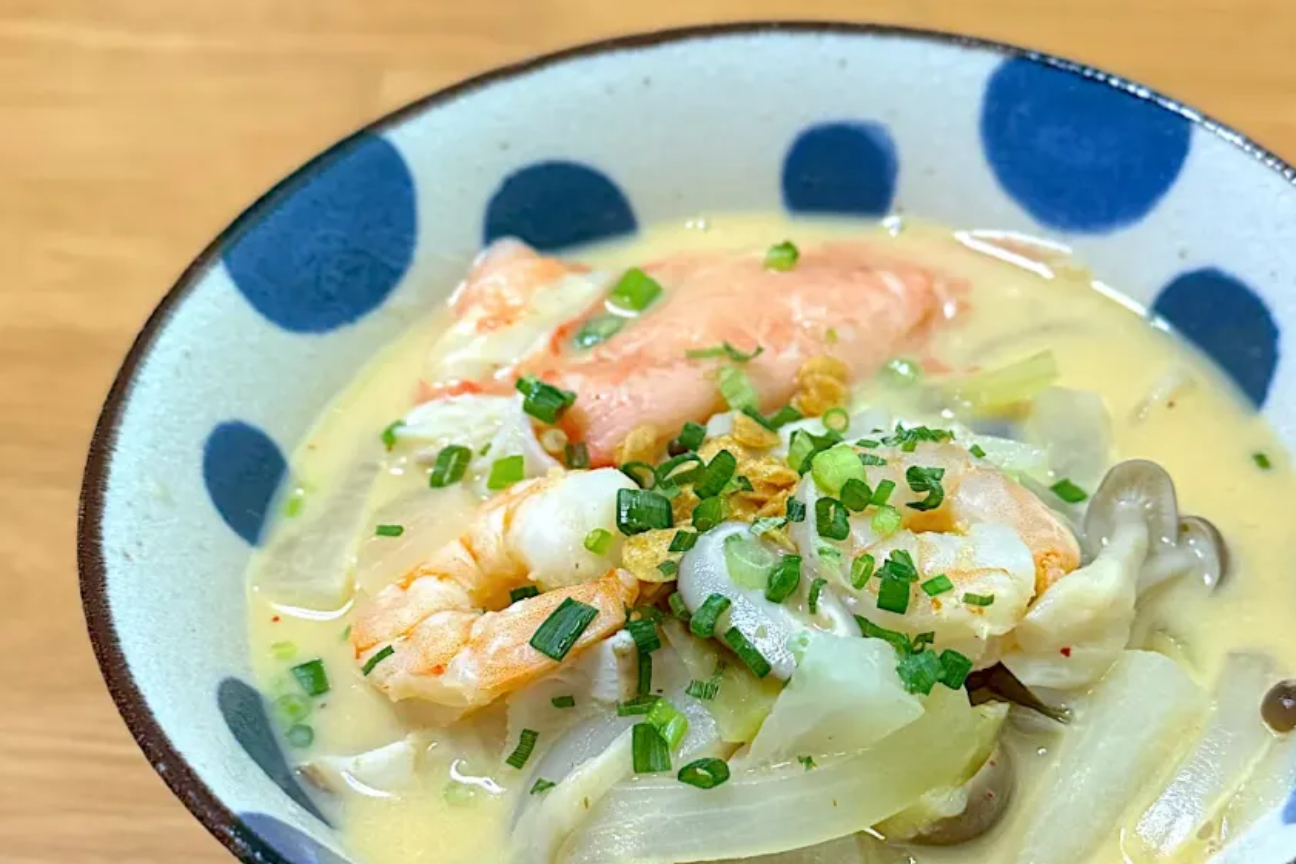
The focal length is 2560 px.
Operator: Tell me the distance from the viewpoint to the sliced onion located at column 774, row 798. Report lengths in cm.
Robot: 34.3 centimetres.
